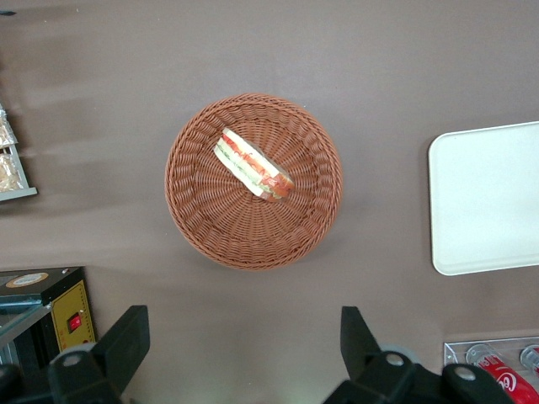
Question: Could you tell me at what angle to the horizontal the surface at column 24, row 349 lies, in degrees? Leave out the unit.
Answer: 5

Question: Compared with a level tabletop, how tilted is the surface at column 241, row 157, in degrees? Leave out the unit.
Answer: 45

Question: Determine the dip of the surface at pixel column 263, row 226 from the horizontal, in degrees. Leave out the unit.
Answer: 1

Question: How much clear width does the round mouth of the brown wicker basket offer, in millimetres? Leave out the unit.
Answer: 275

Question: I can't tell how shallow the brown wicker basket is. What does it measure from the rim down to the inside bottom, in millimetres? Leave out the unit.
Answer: 46

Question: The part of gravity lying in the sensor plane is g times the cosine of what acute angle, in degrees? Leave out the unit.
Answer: 80

